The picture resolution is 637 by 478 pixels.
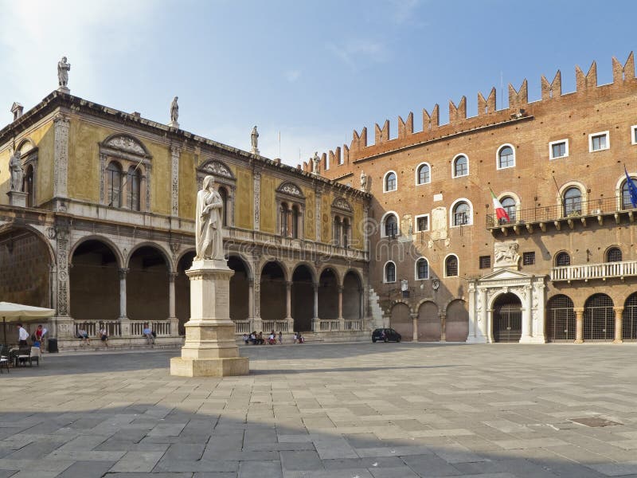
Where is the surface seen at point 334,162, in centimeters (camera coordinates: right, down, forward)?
(112, -551, 4166)

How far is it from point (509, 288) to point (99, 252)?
21131 millimetres

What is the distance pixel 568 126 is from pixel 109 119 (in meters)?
22.6

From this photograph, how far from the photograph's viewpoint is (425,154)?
3509 cm

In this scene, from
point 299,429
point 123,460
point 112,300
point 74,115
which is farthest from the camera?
point 112,300

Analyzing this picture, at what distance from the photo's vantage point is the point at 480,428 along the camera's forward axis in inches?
257

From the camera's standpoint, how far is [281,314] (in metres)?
36.2

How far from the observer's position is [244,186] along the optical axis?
1168 inches

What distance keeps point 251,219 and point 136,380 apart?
18.7m

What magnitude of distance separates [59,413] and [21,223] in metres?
15.1

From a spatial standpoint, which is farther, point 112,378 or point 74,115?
point 74,115

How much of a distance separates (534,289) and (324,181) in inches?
523

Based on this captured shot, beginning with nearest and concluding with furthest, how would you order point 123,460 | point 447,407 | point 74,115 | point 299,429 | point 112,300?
point 123,460 → point 299,429 → point 447,407 → point 74,115 → point 112,300

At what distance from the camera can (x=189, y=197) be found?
88.2ft

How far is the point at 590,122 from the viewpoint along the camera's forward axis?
29.3 metres

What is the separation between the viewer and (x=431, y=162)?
114 feet

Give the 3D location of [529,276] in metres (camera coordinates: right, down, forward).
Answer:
(11.06, 1.94, 30.20)

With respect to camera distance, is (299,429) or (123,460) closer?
(123,460)

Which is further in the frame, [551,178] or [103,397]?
[551,178]

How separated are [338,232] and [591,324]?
49.4 feet

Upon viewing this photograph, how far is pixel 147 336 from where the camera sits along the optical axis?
23656mm

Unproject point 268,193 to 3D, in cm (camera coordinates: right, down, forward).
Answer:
(-268, -247, 3103)

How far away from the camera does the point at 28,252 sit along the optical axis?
77.3 ft
